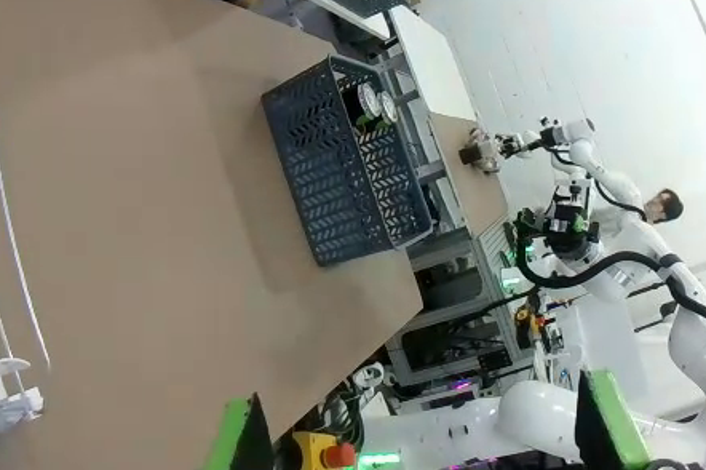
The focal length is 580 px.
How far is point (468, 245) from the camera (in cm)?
261.3
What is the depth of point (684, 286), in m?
0.926
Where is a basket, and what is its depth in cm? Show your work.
Location: (353, 181)
Edges: (313, 68), (378, 252)
Apparent size = sqrt((378 - 313)**2 + (252 - 68)**2) = 195 px
Real size ~ 27.6 cm
Distance = focal length * real size / apparent size = 580 * 27.6 / 195 = 82.1 cm
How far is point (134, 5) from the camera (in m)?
0.612
